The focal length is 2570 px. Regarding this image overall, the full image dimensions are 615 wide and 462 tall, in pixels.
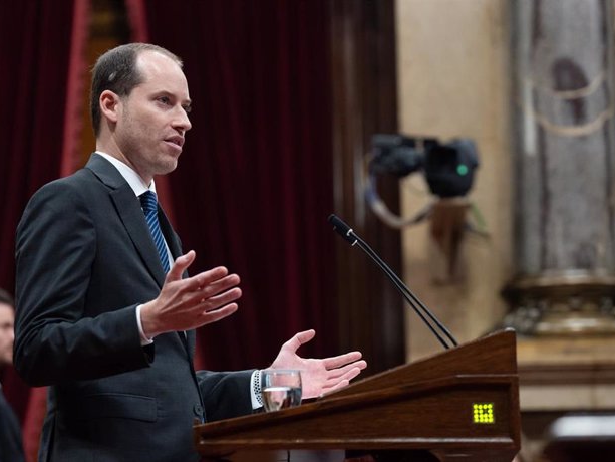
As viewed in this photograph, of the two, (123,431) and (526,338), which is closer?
(123,431)

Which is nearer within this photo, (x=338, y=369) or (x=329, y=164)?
(x=338, y=369)

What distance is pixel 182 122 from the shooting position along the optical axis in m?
4.87

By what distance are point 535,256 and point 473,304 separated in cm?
71

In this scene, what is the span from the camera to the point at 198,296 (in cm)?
398

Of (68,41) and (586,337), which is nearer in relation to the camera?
(586,337)

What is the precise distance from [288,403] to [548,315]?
6625 millimetres

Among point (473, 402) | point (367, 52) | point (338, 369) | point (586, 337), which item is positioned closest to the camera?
point (473, 402)

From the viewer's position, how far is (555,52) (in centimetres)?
1094

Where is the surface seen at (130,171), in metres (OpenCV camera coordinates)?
(-0.34, -0.11, 4.90)

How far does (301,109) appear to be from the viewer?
40.7 ft

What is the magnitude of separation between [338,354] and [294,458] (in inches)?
318

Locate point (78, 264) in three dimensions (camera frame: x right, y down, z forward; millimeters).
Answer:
(-396, 58, 4442)

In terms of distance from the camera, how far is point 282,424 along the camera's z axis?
3998 mm

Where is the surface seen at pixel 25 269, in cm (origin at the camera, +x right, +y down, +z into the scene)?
(-49, 7, 451)

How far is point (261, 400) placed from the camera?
494 centimetres

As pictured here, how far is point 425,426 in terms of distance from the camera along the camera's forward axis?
160 inches

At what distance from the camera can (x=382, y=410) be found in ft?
13.3

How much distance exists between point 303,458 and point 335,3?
8.46 metres

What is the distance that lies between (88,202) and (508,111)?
6905 mm

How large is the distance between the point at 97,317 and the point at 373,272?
805cm

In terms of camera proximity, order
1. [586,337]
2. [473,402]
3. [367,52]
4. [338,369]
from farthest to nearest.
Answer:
[367,52] > [586,337] > [338,369] > [473,402]

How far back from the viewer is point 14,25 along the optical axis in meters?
12.7
